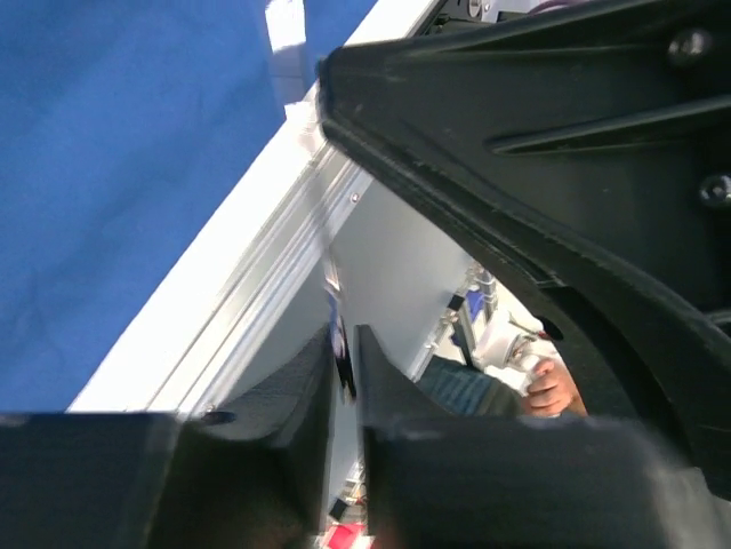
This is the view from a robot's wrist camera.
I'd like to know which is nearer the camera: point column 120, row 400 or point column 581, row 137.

Point column 581, row 137

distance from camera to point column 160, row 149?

0.260 m

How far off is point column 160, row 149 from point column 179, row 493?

0.263 m

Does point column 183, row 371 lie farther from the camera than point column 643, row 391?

Yes

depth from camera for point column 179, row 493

0.036 m

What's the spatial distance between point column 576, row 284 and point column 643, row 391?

0.034 m

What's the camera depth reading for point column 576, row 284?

0.090 m

